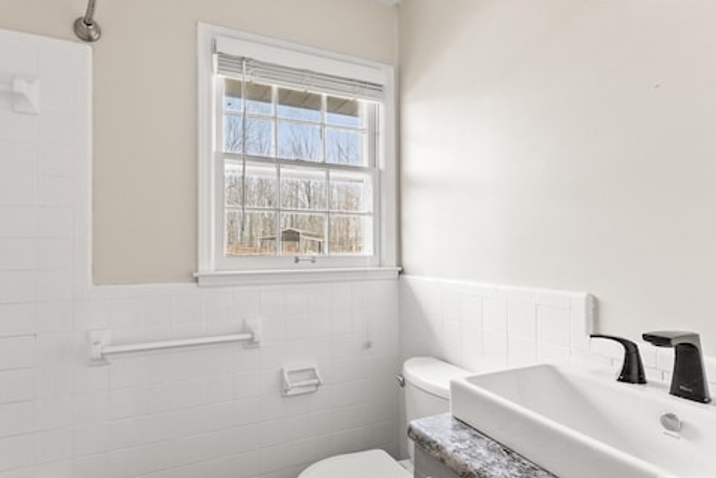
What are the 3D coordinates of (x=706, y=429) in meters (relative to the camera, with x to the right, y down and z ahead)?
(0.69, 0.38, 0.84)

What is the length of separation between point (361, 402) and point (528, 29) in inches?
66.2

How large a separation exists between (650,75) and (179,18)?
64.7 inches

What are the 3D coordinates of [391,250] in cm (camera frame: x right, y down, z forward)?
(16, 6, 206)

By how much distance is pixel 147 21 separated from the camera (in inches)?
60.9

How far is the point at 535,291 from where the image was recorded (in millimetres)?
1352

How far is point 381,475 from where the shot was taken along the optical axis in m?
1.48

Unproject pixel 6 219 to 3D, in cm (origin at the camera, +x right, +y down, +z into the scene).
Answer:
(-121, -7, 130)

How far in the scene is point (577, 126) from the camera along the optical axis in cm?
125

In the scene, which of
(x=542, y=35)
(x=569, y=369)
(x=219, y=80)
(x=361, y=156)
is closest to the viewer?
(x=569, y=369)

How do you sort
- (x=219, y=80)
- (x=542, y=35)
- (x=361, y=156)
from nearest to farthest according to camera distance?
(x=542, y=35) < (x=219, y=80) < (x=361, y=156)

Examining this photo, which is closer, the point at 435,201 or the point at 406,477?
the point at 406,477

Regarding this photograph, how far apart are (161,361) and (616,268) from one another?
1.57 m

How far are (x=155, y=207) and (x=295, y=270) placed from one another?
25.1 inches

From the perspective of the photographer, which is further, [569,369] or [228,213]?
[228,213]

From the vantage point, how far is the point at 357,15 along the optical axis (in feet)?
6.55

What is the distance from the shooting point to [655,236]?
1066 mm

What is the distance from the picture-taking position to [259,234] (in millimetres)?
1785

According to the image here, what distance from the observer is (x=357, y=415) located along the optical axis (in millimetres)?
1916

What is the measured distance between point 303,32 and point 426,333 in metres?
1.50

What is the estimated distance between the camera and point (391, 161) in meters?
2.07

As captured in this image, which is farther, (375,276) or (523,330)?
(375,276)

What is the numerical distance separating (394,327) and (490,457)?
1.28 meters
